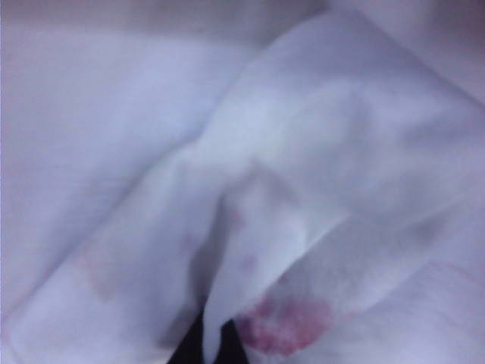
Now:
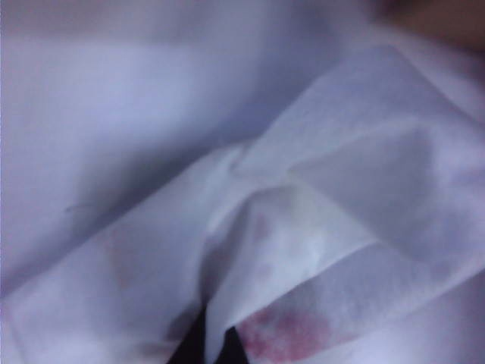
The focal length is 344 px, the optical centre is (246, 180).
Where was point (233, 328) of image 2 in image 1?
on the gripper
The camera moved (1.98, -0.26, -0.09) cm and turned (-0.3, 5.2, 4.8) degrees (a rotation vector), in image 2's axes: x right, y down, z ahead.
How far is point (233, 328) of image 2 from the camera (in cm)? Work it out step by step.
Same point in image 1: it moves with the camera, so can't triangulate
Depth ≈ 8.5 cm
